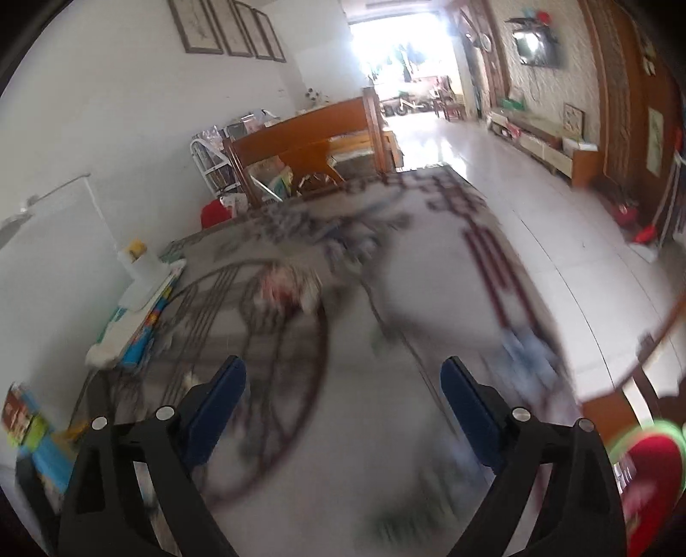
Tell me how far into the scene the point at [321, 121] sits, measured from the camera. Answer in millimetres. 543 mm.
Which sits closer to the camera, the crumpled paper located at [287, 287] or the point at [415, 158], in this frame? The crumpled paper located at [287, 287].
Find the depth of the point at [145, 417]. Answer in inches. 10.8 in.
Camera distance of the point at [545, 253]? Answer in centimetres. 117.6 cm.
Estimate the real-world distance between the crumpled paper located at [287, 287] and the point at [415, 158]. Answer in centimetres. 284.5 cm.
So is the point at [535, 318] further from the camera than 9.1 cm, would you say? Yes.
